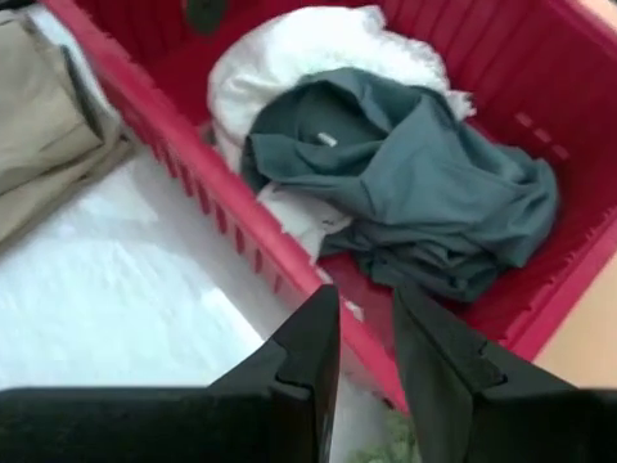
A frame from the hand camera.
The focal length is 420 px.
the point at x=116, y=68 depth estimate ... 0.330 metres
depth reading for the point at x=445, y=410 ... 0.072 metres
d_depth(the point at x=198, y=336, the point at x=467, y=382) ... 0.411 metres
farther one between the point at x=328, y=304 and the point at x=268, y=247 ... the point at x=268, y=247
est. distance the point at x=268, y=247 to the point at x=116, y=68 ... 0.192 metres
3D dist the point at x=445, y=410 to the point at x=424, y=230 ... 0.366 metres
